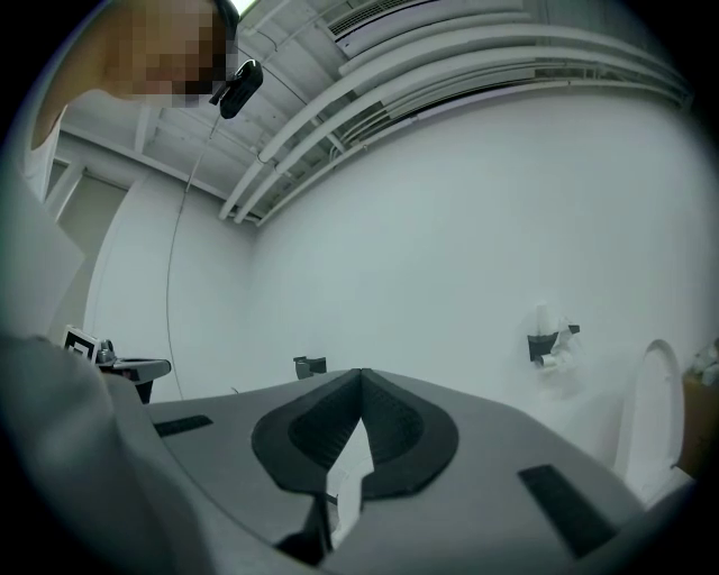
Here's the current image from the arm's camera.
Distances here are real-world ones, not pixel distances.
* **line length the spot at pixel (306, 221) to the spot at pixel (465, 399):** 152.7 cm
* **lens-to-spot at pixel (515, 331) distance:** 49.1 cm
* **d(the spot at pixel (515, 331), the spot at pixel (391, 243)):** 68.6 cm
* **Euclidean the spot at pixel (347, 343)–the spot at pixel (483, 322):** 65.1 cm
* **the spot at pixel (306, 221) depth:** 137.0 cm
